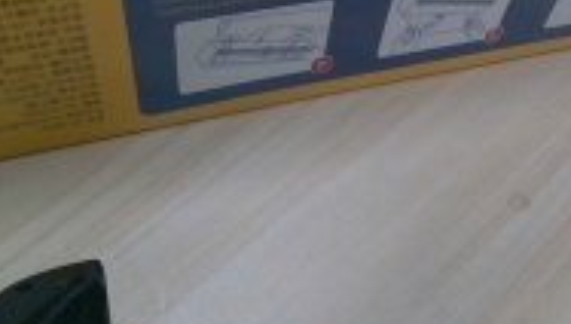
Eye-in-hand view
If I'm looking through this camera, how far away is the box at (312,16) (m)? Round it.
Approximately 0.16 metres.
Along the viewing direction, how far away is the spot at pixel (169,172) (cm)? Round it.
Its depth is about 17 centimetres.
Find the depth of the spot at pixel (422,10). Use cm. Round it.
17 centimetres.
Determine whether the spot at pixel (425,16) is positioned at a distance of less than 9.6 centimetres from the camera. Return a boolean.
False
